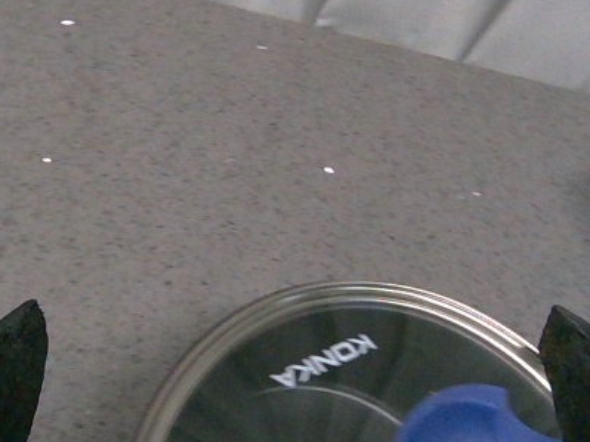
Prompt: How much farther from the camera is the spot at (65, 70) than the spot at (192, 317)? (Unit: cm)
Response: Roughly 7.5 centimetres farther from the camera.

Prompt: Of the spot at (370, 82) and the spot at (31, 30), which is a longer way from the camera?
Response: The spot at (370, 82) is further.

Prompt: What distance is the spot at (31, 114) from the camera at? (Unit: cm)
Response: I'd say 33.0 centimetres.

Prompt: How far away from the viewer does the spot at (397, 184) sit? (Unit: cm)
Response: The depth is 37.9 centimetres.

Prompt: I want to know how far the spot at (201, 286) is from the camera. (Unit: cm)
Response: 29.6 centimetres.

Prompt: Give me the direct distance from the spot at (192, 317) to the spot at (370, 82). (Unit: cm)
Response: 23.4 centimetres

